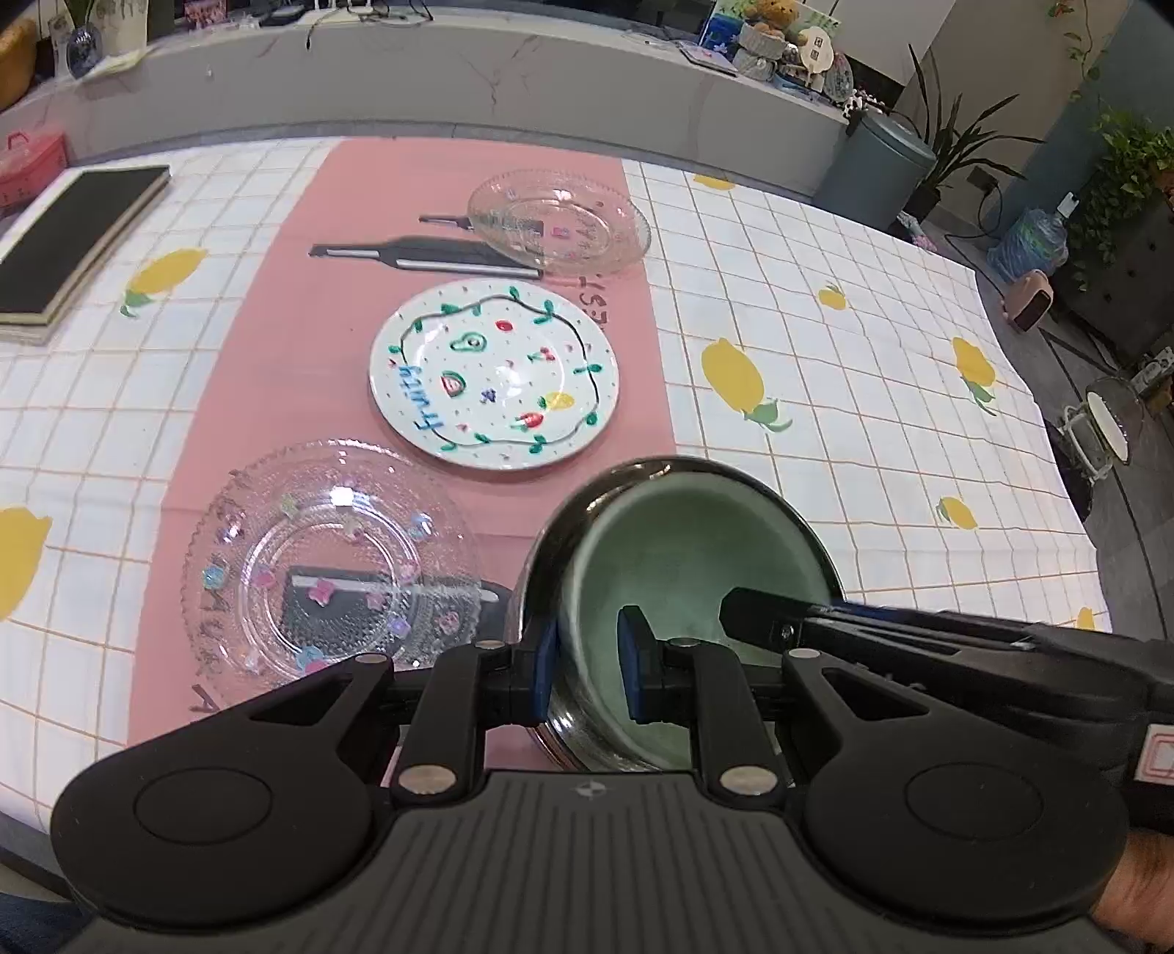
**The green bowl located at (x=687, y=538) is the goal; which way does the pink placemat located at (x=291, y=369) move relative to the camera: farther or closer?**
Closer.

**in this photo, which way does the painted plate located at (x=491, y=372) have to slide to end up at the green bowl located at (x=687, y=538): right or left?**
Right.

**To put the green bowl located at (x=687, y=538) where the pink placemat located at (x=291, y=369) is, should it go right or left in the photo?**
Left.

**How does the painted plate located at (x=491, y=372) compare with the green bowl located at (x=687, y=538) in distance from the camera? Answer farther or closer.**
Farther.

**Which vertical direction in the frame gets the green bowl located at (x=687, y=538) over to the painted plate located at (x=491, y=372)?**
Up.

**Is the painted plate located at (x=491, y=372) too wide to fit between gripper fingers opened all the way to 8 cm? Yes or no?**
Yes.

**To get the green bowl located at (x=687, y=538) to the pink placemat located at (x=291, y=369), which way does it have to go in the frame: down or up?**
Up.

